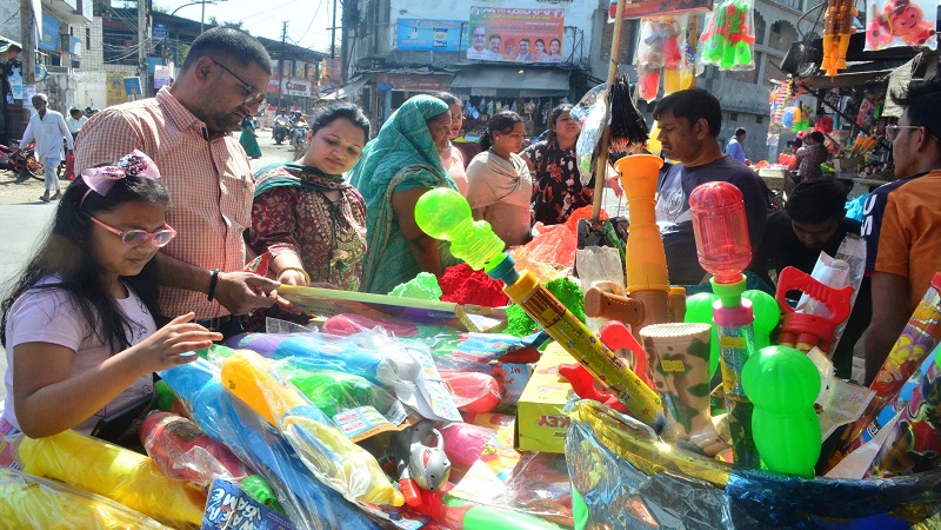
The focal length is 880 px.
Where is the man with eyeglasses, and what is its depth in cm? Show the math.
Pixel: (198, 173)
Endpoints: (193, 44), (212, 329)
Size in pixels = sqrt((212 - 193)^2 + (329 - 44)^2) = 286 px
Actual size ≈ 69.0 cm
Depth = focal length * actual size / size in pixels = 880 * 69.0 / 286 = 212.3 cm
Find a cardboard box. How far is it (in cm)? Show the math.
Pixel: (545, 405)
Endpoints: (536, 450), (555, 343)
Size in pixels = sqrt((555 - 536)^2 + (450 - 343)^2) = 109 px
Actual size ≈ 18.1 cm
Depth = focal length * actual size / size in pixels = 880 * 18.1 / 109 = 146.1 cm
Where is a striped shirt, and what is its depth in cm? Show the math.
Pixel: (188, 184)
Endpoints: (134, 101), (226, 313)
Size in pixels = sqrt((226 - 134)^2 + (313 - 101)^2) = 231 px
Actual size ≈ 55.1 cm
Depth = focal length * actual size / size in pixels = 880 * 55.1 / 231 = 209.9 cm
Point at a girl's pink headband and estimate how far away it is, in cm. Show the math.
Pixel: (118, 173)
Endpoints: (86, 184), (153, 161)
Size in pixels = sqrt((153 - 86)^2 + (184 - 161)^2) = 71 px
Actual size ≈ 13.7 cm
Depth = focal length * actual size / size in pixels = 880 * 13.7 / 71 = 169.8 cm
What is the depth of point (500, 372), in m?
1.77
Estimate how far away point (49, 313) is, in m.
1.57
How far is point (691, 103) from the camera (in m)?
2.81
